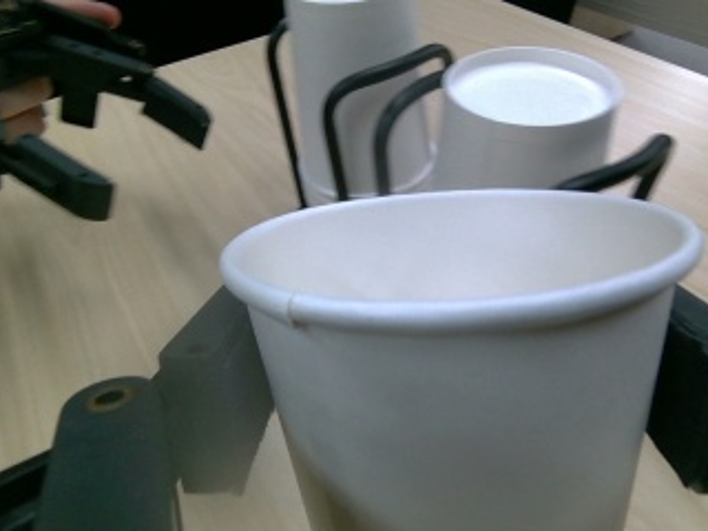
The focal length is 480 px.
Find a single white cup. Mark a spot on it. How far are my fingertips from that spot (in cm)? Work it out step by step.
Where the fingertips would meet: pixel (439, 293), depth ≈ 11.2 cm
Single white cup: pixel (465, 355), depth ≈ 4.9 cm
Ahead = object depth − fingertip depth = 4.9 − 11.2 = -6.3 cm
Right of the fingertips ≈ -0.2 cm
Down from the fingertips ≈ 0.3 cm
Distance = √(ahead² + right² + down²) = √((-6.3)² + (-0.2)² + 0.3²) = 6.3 cm
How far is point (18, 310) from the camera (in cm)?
28.3
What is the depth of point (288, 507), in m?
0.201
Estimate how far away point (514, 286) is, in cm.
9.6
